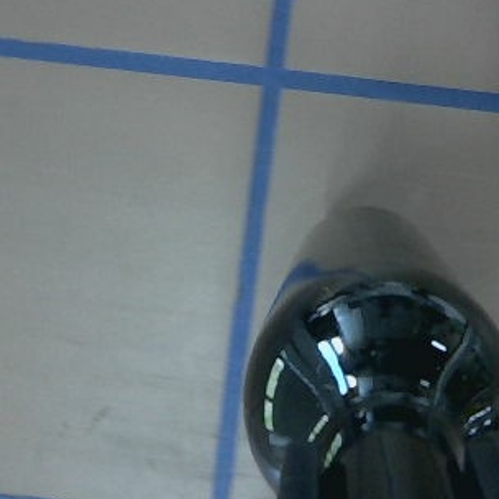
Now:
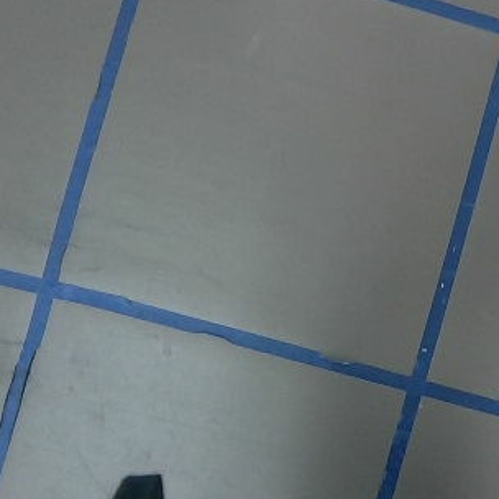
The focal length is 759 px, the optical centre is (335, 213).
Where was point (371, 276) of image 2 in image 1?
out of view
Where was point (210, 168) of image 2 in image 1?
hidden
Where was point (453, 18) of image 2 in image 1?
out of view
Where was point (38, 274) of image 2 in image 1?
out of view
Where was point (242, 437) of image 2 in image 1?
out of view
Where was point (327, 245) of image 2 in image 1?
out of view
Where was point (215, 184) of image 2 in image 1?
hidden
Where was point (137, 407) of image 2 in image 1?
out of view
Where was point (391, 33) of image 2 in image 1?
out of view
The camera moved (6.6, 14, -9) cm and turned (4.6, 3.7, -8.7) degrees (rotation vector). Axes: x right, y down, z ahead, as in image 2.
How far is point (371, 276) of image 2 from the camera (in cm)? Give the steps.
Same point in image 1: out of view, so can't triangulate
Estimated depth ~ 48.8 cm
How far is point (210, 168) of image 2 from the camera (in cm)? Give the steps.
Same point in image 1: hidden, so can't triangulate
Estimated depth ~ 48.3 cm
